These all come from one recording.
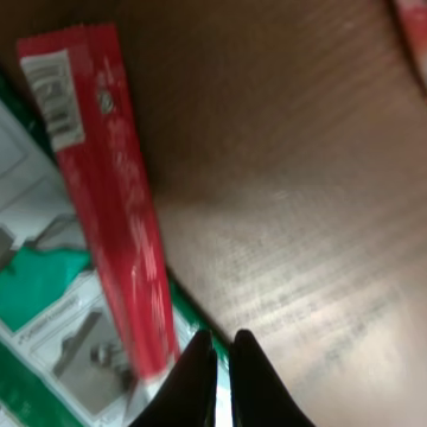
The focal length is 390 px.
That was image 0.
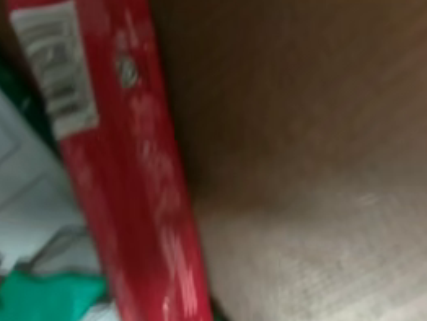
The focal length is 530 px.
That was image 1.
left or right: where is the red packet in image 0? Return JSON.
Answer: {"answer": "left"}
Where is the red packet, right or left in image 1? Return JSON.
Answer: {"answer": "left"}
